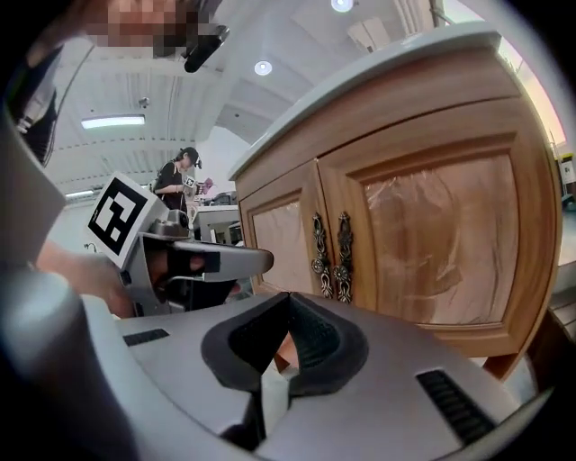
### distance from the spot at pixel (213, 251) to the handles @ (318, 266) (cm)? Just the number.
14.4

### Which lies at a shorter distance from the camera: the spot at pixel (231, 105) or the handles @ (318, 266)?
handles @ (318, 266)

### The spot at pixel (231, 105) is how far from the spot at pixel (406, 145) (cm)? Just the number.
746.0

